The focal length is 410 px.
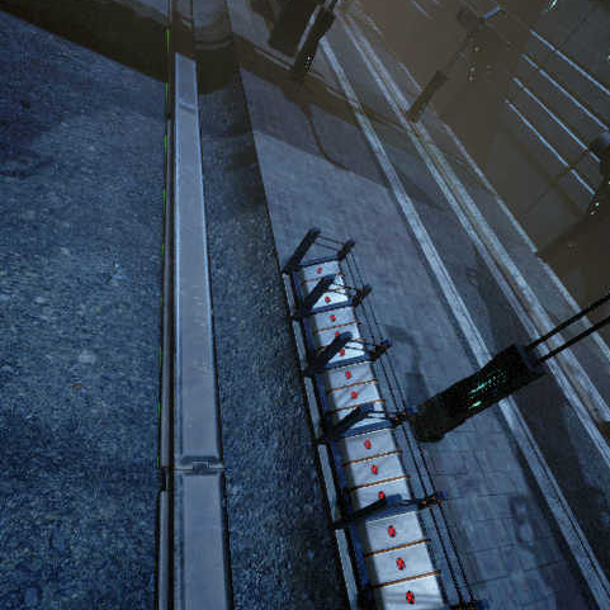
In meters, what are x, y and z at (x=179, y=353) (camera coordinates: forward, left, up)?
(6.43, 1.98, -0.78)

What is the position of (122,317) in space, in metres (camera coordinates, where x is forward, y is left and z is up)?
(7.19, 3.19, -0.24)

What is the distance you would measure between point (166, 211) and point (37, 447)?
554cm

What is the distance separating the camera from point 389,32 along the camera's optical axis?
3399cm

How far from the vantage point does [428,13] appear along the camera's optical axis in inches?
1175

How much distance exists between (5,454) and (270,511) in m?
3.57

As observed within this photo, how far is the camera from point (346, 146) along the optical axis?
14.7 m

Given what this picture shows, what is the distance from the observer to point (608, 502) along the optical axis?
9090 mm

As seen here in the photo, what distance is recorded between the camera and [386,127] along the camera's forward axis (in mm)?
18701

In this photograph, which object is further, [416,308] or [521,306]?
[521,306]

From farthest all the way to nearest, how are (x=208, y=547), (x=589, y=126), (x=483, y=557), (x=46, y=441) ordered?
(x=589, y=126) → (x=483, y=557) → (x=46, y=441) → (x=208, y=547)

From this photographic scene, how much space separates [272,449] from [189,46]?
1370 centimetres

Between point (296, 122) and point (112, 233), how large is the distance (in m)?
7.96

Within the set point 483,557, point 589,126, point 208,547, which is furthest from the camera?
point 589,126

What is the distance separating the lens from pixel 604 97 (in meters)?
17.8

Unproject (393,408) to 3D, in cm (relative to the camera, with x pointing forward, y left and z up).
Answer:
(751, -168, -198)

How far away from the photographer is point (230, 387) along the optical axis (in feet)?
23.5

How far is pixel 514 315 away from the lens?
1303cm

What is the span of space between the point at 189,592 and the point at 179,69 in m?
13.4

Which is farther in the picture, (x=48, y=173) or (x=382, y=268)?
(x=382, y=268)

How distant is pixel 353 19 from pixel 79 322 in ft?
112

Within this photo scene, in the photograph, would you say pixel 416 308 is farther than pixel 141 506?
Yes

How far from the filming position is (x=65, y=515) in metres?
5.01
